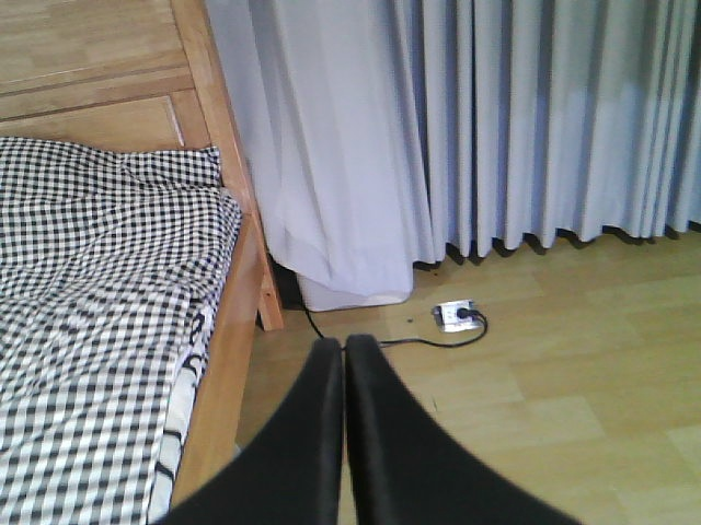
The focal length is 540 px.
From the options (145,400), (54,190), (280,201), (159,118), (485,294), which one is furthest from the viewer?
(485,294)

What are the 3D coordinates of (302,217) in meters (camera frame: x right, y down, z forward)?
(-0.100, -0.060, 1.494)

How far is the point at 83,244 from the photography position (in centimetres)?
113.6

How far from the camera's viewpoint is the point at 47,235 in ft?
3.73

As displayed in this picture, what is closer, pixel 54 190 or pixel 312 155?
pixel 54 190

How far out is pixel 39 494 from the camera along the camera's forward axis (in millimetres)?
582

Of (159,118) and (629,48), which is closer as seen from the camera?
(159,118)

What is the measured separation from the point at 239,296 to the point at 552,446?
74.3 cm

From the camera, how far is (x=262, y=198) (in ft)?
4.88

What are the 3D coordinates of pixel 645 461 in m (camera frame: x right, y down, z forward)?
(0.621, 0.451, 1.111)

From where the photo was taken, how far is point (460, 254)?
5.794 ft

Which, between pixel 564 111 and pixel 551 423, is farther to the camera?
pixel 564 111

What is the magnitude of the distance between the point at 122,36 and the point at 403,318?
40.82 inches

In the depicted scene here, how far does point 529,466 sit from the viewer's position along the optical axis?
3.724 feet

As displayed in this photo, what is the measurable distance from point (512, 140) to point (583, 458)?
87.0 cm

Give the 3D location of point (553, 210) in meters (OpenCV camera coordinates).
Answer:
(0.673, -0.089, 1.713)

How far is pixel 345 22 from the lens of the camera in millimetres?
1332

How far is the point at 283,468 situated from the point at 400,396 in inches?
1.07

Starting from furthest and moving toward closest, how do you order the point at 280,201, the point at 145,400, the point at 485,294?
the point at 485,294 > the point at 280,201 > the point at 145,400

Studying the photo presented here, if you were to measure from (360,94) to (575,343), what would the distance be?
85.4 cm

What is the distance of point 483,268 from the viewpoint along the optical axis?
1769 millimetres

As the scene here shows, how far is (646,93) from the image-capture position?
5.067 feet
